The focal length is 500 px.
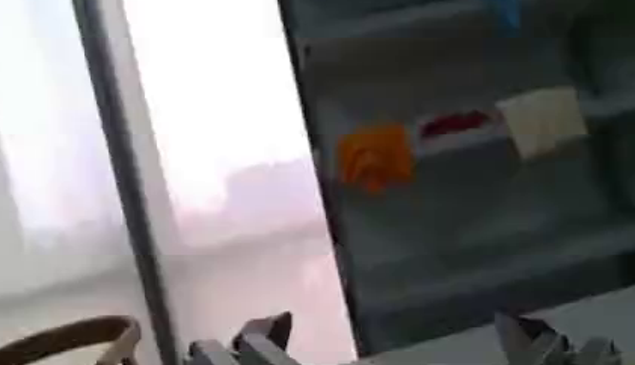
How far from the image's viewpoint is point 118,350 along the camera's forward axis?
145.6 cm

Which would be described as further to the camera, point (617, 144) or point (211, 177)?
point (211, 177)

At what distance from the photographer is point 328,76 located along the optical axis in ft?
5.227

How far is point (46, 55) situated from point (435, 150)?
1.452 meters

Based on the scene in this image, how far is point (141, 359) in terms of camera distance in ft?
6.057

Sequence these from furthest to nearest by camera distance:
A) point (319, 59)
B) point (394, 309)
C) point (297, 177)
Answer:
point (297, 177) → point (319, 59) → point (394, 309)

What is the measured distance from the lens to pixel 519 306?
1528mm

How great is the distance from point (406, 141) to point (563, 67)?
76.4 cm

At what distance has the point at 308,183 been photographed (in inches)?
70.31

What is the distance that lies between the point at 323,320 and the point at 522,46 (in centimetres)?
117.3

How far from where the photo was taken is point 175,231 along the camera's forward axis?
183.4cm

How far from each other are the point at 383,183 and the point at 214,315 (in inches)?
36.99

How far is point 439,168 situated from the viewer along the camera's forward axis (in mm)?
1580

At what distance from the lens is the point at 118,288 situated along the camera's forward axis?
6.109ft

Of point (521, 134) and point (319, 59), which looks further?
point (319, 59)

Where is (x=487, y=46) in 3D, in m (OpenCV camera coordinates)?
(0.562, -0.449, 1.608)

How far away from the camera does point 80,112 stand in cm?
186.7

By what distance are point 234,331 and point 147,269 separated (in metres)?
0.382

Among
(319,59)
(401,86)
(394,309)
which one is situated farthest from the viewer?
(401,86)

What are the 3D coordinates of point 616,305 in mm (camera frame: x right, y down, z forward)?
(408, 168, 637)

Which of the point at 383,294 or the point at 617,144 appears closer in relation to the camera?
the point at 383,294

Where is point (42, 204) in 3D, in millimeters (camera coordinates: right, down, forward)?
(-978, 81, 1872)

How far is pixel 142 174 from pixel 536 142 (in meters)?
1.333
